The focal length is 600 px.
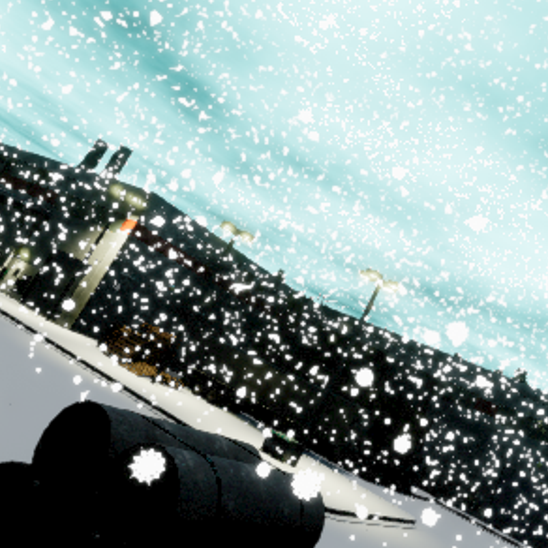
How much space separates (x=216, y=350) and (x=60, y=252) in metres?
14.5

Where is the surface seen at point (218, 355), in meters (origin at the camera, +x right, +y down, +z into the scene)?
(-3.44, 5.72, 45.67)

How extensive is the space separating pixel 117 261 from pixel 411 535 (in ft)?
92.0

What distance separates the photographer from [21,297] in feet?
162

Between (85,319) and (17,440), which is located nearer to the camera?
(17,440)

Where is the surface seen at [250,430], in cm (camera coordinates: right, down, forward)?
(-89, 872, 3577)

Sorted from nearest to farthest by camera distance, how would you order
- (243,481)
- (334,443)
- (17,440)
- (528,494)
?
1. (243,481)
2. (17,440)
3. (334,443)
4. (528,494)

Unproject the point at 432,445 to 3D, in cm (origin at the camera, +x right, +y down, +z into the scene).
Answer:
(1350, 1421, 4957)

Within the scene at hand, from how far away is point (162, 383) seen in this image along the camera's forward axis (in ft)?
125

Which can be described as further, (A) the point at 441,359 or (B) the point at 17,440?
(A) the point at 441,359

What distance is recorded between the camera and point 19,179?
187ft

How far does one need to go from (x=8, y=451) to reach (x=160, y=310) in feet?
115

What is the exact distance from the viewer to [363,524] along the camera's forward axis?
24.7m

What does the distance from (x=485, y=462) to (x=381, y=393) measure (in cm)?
1210

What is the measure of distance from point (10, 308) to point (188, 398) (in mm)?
12686

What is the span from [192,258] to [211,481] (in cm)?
4583

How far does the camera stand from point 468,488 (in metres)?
46.5

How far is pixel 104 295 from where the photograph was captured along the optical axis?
4607 cm

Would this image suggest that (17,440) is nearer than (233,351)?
Yes

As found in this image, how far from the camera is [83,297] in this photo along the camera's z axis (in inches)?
1784

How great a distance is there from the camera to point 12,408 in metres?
18.8

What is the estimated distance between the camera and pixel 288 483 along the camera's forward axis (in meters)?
6.27

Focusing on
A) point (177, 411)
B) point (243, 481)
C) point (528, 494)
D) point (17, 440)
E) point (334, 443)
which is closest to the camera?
point (243, 481)
